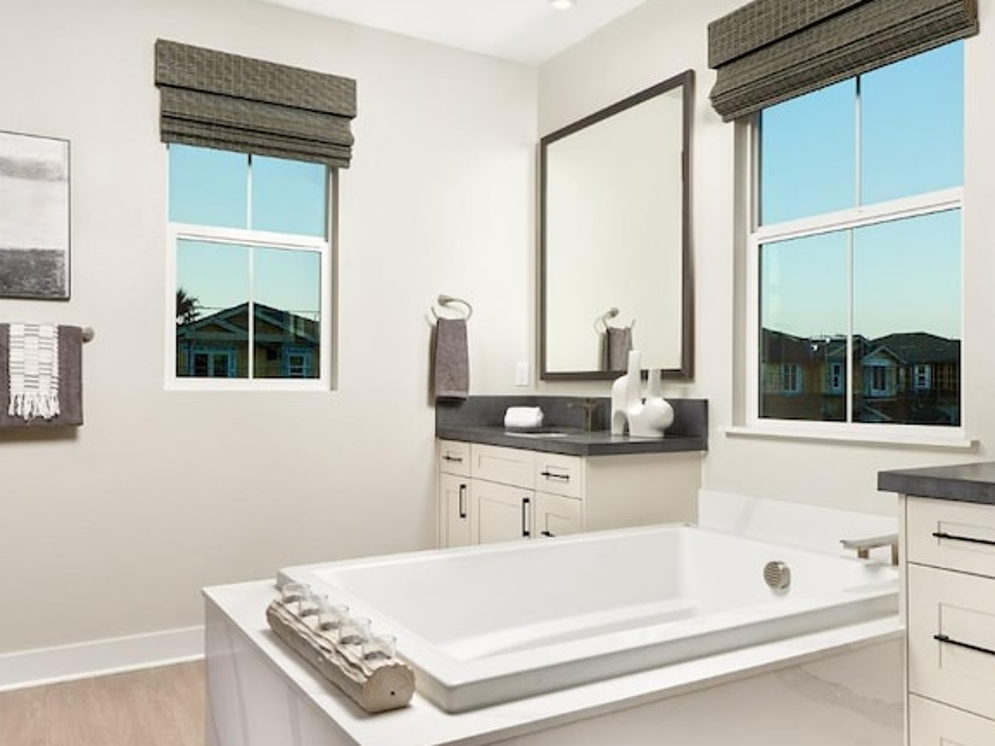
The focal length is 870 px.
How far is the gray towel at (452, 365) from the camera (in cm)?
386.5
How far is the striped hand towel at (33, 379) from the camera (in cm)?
302.9
